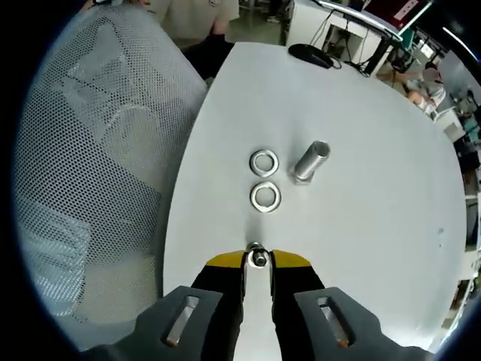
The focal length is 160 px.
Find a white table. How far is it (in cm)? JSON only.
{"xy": [361, 151], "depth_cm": 20.8}
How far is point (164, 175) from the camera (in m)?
0.207
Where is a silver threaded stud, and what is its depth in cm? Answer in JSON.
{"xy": [310, 161], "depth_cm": 14.1}
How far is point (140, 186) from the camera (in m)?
0.169
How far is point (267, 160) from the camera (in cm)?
19.5
